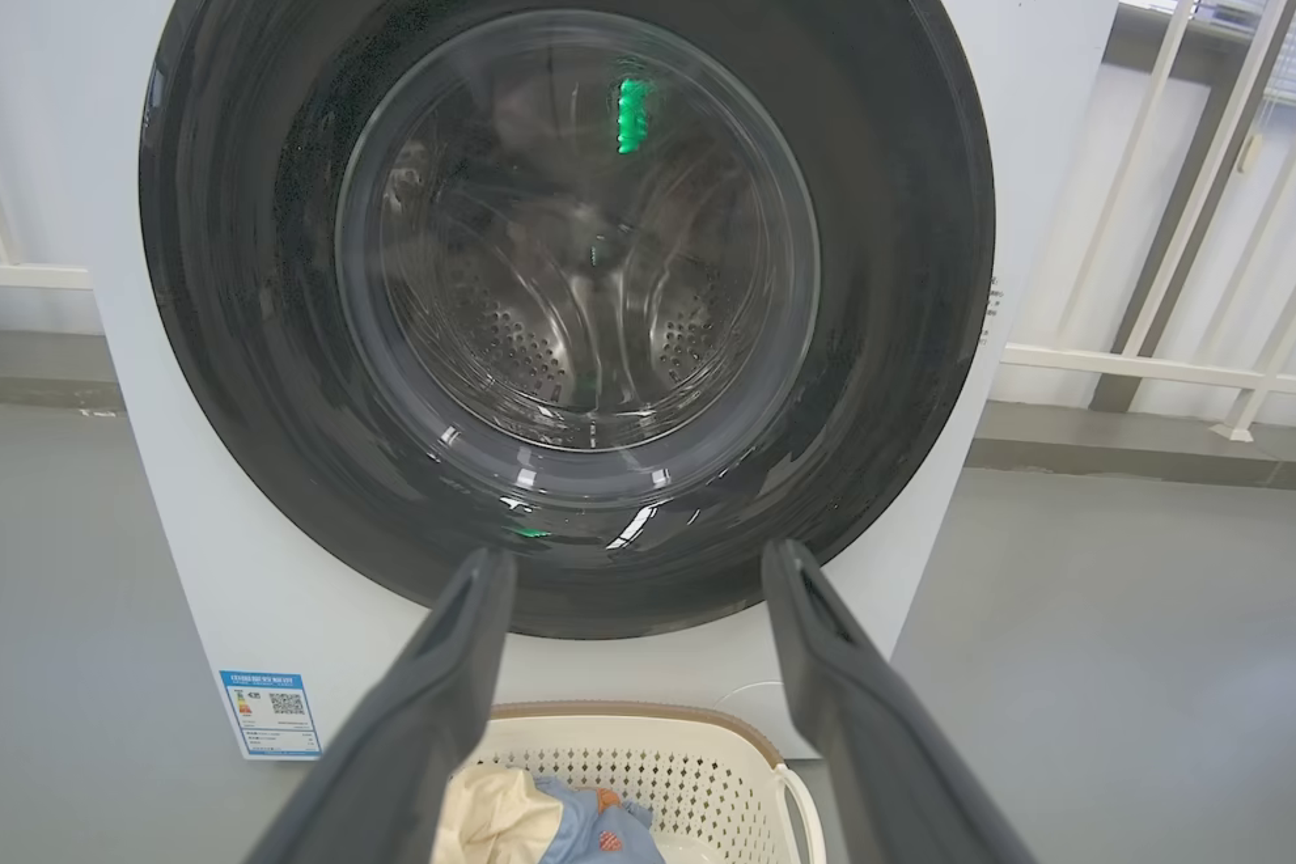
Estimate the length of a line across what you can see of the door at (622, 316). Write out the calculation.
Physical size: about 46.1 cm
Opposite edges: (161, 316), (983, 316)
Apparent size = 983 - 161 = 822 px
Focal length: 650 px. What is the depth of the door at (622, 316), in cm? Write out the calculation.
Distance from the camera = focal length * physical size / apparent size = 650 * 46.1 / 822 = 36.5 cm
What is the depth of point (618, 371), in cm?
47.1
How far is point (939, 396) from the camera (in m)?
0.389
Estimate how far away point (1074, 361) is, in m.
1.267
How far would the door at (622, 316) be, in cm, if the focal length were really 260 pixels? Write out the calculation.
Distance from the camera = focal length * physical size / apparent size = 260 * 46.1 / 822 = 14.6 cm
